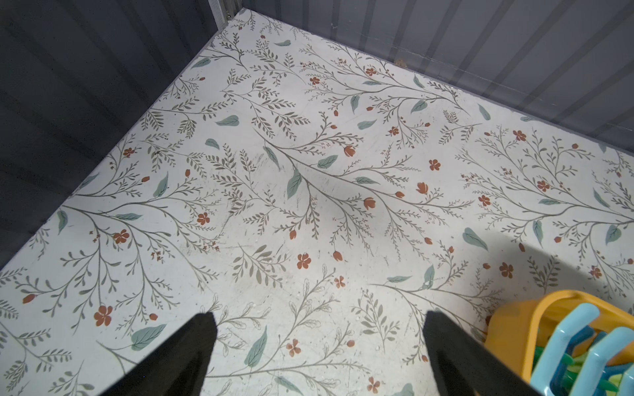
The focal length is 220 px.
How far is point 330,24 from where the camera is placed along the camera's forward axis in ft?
1.296

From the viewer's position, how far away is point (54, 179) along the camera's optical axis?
0.293m

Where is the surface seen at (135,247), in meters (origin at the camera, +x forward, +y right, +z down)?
(0.248, -0.203, 0.052)

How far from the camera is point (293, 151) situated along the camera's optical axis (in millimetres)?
301

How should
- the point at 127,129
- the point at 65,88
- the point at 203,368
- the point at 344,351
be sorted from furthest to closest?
1. the point at 127,129
2. the point at 65,88
3. the point at 344,351
4. the point at 203,368

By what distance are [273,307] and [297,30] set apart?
0.408m

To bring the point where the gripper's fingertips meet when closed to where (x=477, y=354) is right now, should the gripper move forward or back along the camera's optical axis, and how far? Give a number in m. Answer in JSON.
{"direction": "back", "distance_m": 0.026}

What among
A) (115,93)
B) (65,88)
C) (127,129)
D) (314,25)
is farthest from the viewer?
(314,25)

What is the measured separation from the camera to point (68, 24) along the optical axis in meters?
0.253

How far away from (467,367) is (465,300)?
21.6cm

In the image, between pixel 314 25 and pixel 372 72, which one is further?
pixel 314 25

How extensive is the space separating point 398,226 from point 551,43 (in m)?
0.304

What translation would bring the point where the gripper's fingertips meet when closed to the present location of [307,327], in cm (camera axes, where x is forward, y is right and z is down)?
(13.3, -1.0, 7.4)

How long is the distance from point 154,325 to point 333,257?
0.634 ft

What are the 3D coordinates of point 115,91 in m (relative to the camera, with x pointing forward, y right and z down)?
(0.321, -0.291, -0.144)

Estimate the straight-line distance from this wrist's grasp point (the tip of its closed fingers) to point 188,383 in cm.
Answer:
5.0

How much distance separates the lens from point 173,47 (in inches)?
14.83

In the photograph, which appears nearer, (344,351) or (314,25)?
(344,351)

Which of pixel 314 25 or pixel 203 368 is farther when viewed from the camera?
pixel 314 25

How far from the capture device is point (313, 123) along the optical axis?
1.044 ft

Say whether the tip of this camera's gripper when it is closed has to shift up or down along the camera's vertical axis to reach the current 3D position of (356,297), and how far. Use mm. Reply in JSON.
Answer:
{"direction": "down", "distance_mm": 51}

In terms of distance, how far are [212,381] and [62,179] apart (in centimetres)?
32.2

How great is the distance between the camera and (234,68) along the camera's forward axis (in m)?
0.348

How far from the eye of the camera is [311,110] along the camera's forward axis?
1.070 ft

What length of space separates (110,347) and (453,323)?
298 millimetres

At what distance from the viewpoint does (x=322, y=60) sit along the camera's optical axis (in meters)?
0.361

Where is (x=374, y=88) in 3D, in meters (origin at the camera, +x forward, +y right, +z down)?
(0.346, 0.091, -0.159)
